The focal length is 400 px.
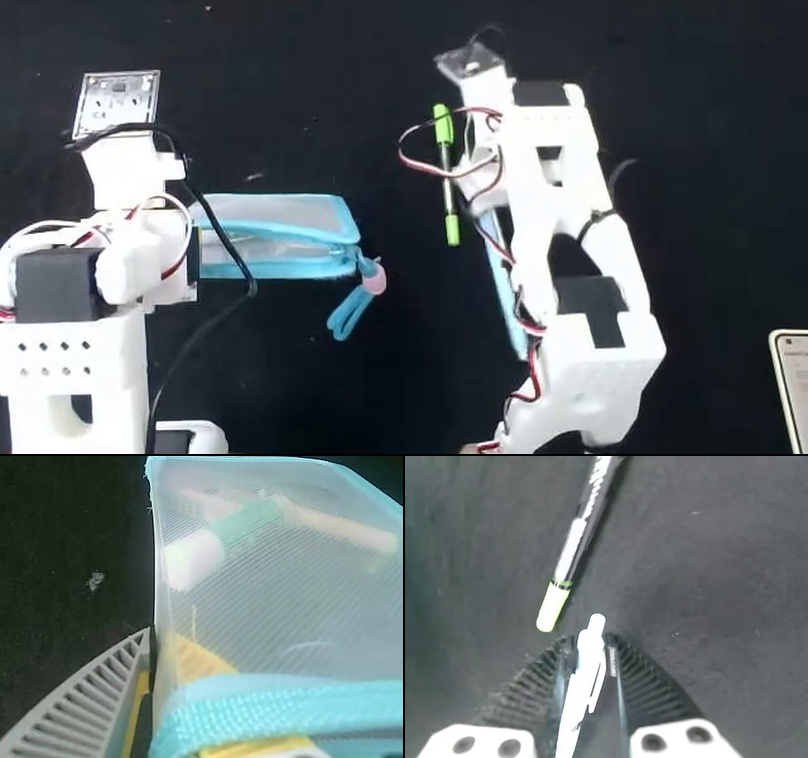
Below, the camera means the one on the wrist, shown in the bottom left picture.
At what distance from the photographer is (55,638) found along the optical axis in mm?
277

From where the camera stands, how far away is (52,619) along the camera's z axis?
0.278m

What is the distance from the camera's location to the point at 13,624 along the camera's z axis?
28.0cm

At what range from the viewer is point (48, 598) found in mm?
279

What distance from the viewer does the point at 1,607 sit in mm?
281

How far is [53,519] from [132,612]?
8.8 cm

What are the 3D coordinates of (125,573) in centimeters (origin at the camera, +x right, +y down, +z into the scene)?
(-5.3, -2.3, 27.6)

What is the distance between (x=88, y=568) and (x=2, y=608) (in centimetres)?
6.6

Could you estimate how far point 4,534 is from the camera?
0.934 ft

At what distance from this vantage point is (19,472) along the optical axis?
28.7 centimetres

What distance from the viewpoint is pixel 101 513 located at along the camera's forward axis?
0.280 m

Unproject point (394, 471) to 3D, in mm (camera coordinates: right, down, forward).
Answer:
(142, -100, 289)

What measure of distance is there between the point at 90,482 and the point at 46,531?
0.047 meters

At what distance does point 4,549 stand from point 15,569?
17 millimetres

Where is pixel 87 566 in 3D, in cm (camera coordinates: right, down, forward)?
(-7.9, -2.8, 27.8)

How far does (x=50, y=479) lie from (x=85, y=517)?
0.128 ft

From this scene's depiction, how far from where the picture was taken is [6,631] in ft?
0.917
